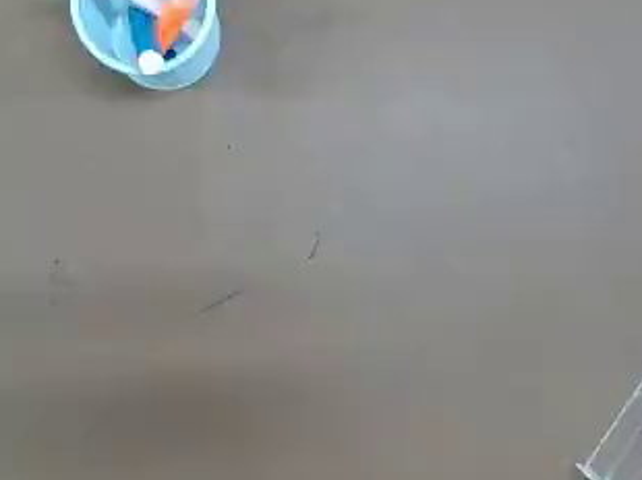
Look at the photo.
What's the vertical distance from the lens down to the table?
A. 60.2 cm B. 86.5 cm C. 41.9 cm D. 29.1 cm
A. 60.2 cm
